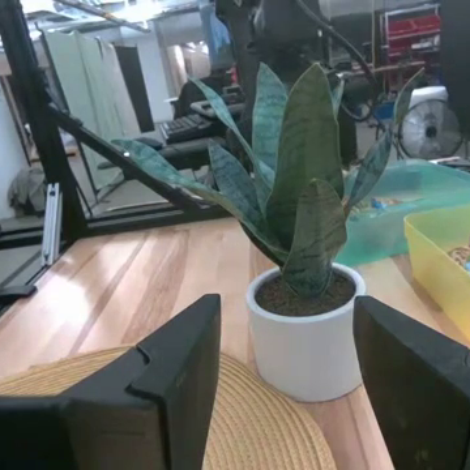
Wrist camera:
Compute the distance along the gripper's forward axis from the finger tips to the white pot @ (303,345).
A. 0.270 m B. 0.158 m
B. 0.158 m
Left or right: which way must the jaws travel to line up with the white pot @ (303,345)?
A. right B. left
A. right
